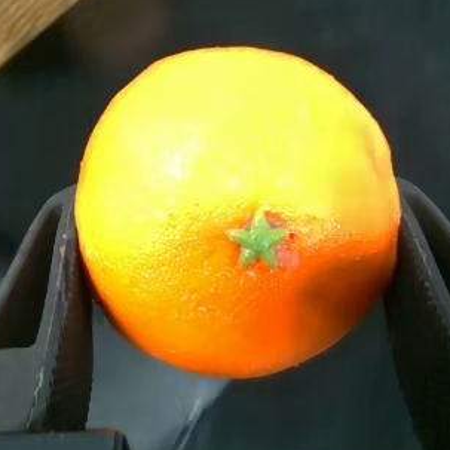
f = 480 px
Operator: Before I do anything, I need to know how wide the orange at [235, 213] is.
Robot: 6.4 cm
